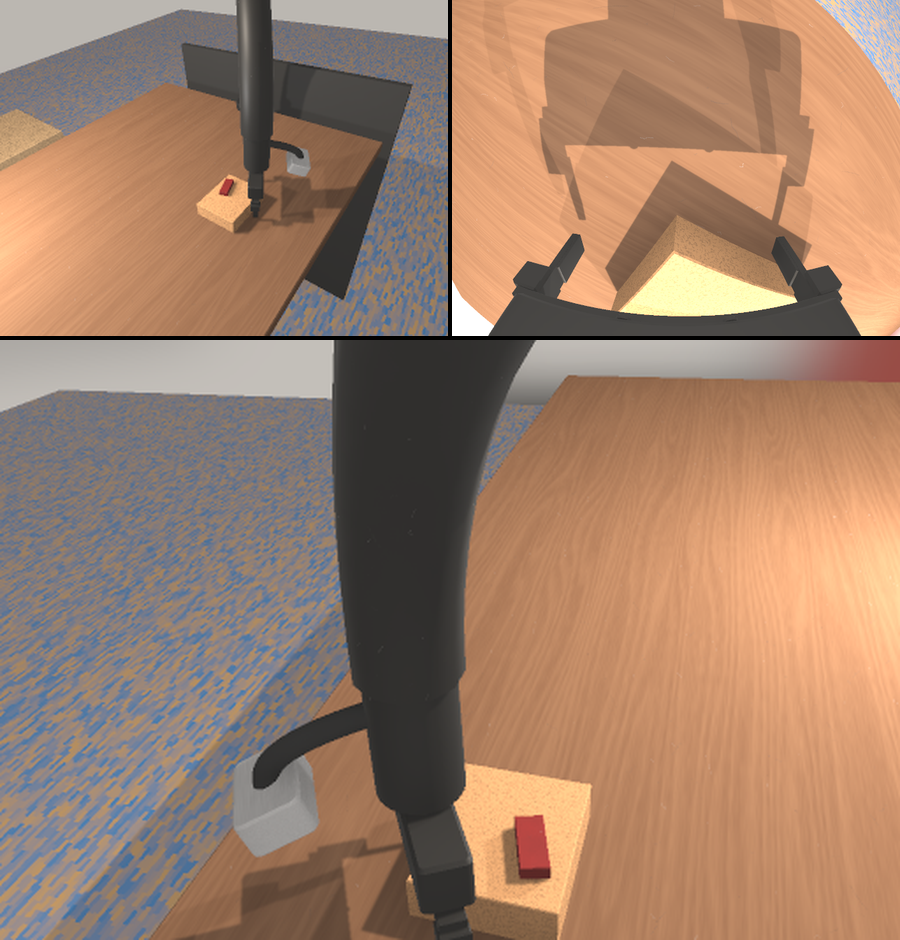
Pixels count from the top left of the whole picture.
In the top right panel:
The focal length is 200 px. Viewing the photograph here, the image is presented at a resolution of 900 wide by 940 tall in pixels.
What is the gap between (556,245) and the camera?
0.124m

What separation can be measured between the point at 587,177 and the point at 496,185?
87 millimetres

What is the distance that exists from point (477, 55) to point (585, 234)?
15.5cm

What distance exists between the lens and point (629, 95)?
9.0cm

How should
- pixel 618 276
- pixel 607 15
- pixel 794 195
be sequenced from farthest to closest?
pixel 618 276 > pixel 794 195 > pixel 607 15

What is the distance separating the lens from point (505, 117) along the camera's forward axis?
0.095 meters

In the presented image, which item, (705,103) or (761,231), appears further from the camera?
(761,231)

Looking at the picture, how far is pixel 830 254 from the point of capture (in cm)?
11.7

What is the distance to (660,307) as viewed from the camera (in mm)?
94

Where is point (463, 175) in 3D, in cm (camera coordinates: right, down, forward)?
(-19.3, 0.7, 11.2)

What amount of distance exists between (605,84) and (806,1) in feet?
0.382

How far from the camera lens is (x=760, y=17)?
0.074 meters

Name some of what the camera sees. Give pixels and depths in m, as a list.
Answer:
- box [701,277]: 0.085 m

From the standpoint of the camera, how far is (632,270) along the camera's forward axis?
0.411 ft

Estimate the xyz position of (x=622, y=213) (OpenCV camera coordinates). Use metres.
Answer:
(-0.030, 0.026, 0.110)

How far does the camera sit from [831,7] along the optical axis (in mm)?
716

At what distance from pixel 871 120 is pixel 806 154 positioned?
0.057 meters

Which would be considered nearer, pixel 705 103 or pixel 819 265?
pixel 705 103
